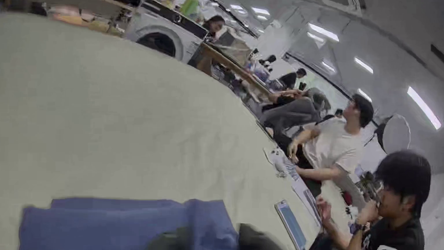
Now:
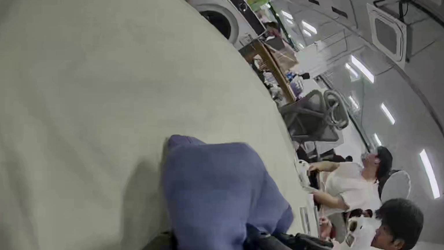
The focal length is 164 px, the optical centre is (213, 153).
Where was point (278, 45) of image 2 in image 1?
[228, 41]
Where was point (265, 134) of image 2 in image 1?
[208, 145]
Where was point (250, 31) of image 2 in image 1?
[192, 38]
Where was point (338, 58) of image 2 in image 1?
[297, 31]
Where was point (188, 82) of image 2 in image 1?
[86, 141]
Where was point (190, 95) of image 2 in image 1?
[86, 155]
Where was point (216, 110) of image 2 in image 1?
[120, 155]
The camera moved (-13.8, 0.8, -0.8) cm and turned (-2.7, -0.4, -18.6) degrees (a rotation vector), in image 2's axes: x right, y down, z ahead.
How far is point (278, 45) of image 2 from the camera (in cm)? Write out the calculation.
Same point in image 1: (228, 41)
Lens distortion: too large to triangulate
Estimated depth: about 138.8 cm
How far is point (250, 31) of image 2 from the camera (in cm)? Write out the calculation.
Same point in image 1: (192, 38)
Lens distortion: too large to triangulate
Estimated depth: about 106.6 cm
